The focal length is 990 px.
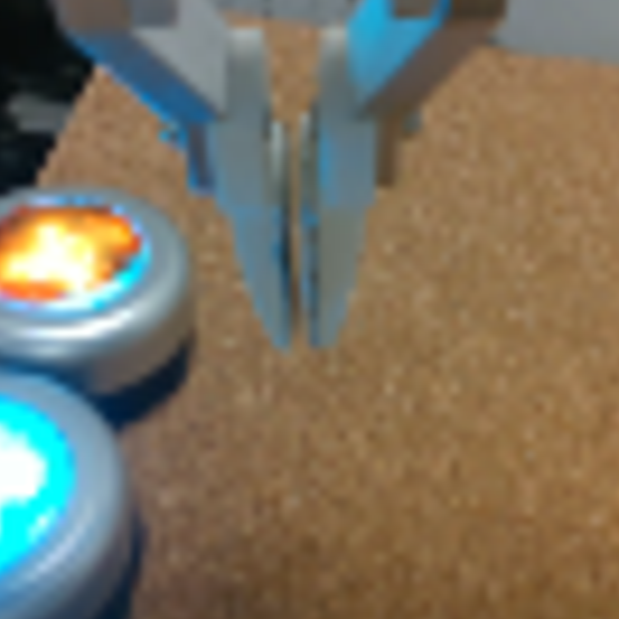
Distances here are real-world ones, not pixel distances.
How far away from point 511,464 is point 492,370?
34 mm

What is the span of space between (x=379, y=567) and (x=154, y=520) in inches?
2.27

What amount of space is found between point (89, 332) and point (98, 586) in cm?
6.6

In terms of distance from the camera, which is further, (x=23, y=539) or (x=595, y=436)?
(x=595, y=436)

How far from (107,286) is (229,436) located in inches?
2.11

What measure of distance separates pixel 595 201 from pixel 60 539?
23.3 cm

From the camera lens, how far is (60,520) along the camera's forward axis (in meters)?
0.206

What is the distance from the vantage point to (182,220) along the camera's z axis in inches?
13.17

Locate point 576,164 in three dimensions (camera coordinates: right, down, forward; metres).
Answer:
(0.101, -0.055, 0.372)

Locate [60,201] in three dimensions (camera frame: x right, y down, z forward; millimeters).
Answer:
(-69, -30, 275)

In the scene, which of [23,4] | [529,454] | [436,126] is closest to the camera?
[529,454]

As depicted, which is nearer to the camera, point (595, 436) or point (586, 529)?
point (586, 529)

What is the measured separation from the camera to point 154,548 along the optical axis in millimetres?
246

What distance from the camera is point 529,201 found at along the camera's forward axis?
0.354 meters

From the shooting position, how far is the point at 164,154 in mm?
360

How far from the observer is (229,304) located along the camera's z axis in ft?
1.008

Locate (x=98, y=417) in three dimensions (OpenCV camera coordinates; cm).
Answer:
(-4.8, 2.5, 22.7)

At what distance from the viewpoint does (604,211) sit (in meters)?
0.352

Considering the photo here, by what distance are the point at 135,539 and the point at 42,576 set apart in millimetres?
49

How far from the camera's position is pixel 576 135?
0.385m

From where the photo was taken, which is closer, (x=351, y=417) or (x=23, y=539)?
(x=23, y=539)

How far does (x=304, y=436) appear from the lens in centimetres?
27.3

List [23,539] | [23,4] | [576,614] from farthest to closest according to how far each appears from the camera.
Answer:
[23,4], [576,614], [23,539]
